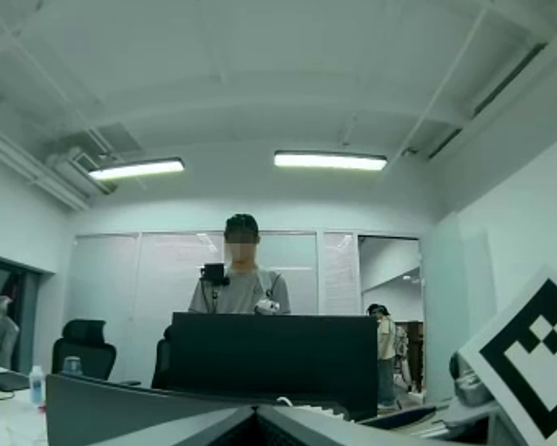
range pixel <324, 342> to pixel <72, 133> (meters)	3.809
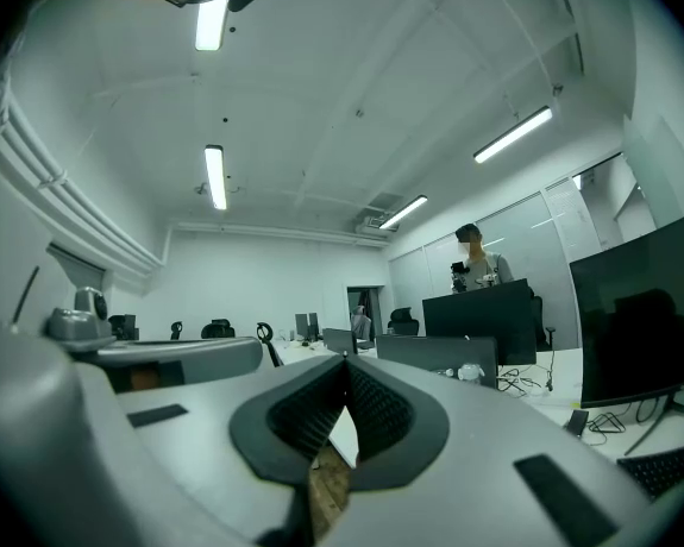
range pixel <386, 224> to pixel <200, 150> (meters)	3.371
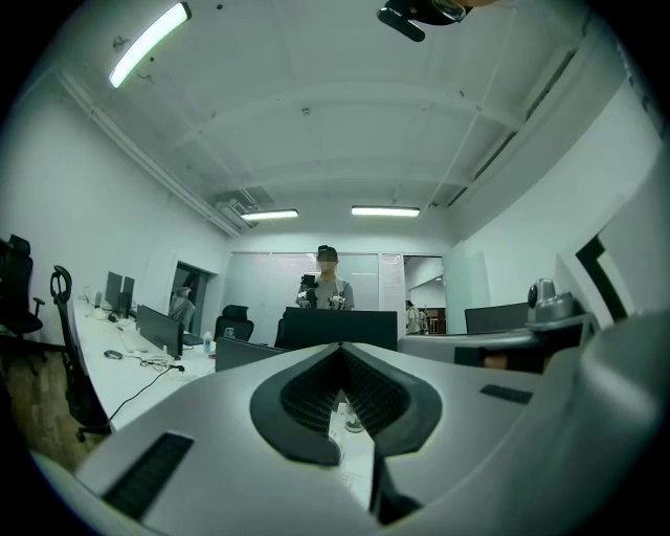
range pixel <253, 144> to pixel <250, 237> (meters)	2.098
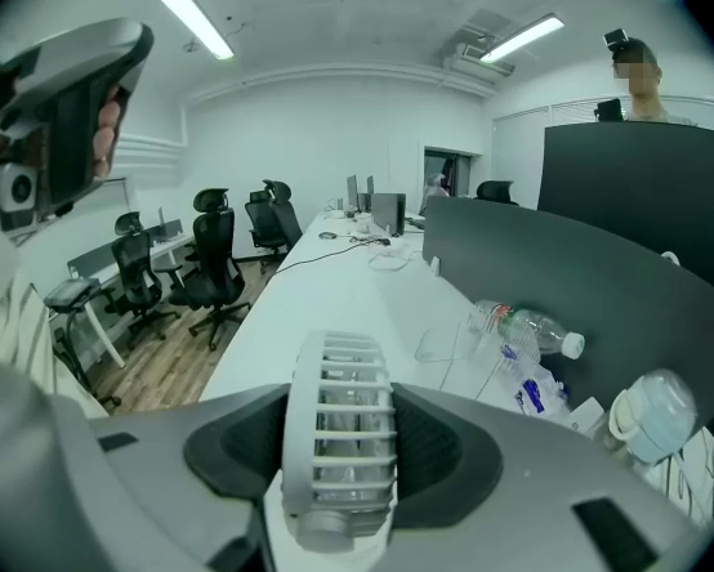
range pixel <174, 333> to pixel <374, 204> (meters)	2.252
